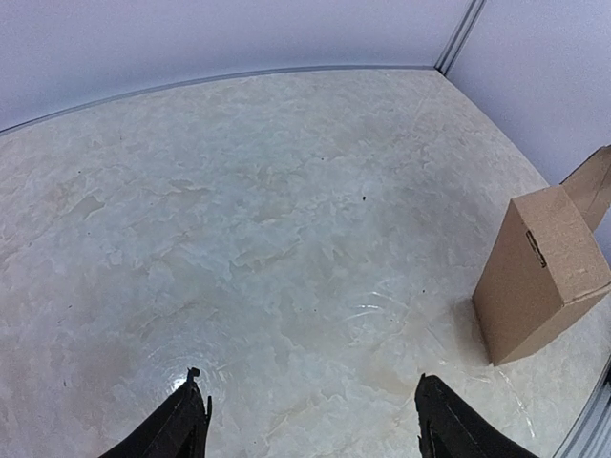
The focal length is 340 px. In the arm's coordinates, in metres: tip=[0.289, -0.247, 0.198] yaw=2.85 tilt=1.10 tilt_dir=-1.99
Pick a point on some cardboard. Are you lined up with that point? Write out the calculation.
Cardboard: pixel (546, 274)
Where the gripper would land if it went straight down: (255, 424)
Gap right in the image: about 0.203 m
Gap up in the image: about 0.081 m
Image right, in the arm's axes = (cos(yaw), sin(yaw)) = (cos(2.85), sin(2.85)) = (-0.958, 0.287)
Image up, in the arm's axes = (-sin(yaw), cos(yaw)) = (-0.287, -0.958)
Move = gap right * image right + gap up * image up = 0.203 * (-0.958, 0.287) + 0.081 * (-0.287, -0.958) = (-0.218, -0.019) m
New position = tip + move = (0.289, -0.247) + (-0.218, -0.019) = (0.071, -0.266) m
Distance to move = sqrt((-0.218)^2 + (-0.019)^2) = 0.219 m
Lined up (within 0.02 m)? 0.219 >= 0.02, so no
